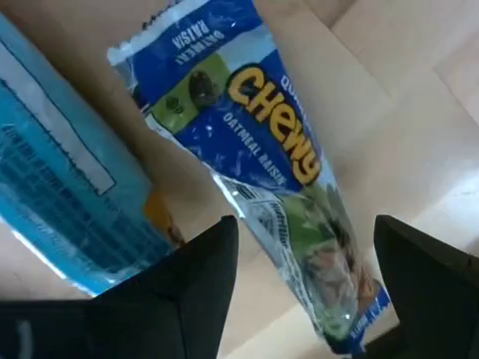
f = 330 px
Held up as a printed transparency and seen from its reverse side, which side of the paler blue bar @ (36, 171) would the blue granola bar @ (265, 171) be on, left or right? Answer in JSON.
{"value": "left"}
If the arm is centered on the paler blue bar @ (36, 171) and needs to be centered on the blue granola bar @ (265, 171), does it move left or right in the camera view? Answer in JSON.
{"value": "right"}
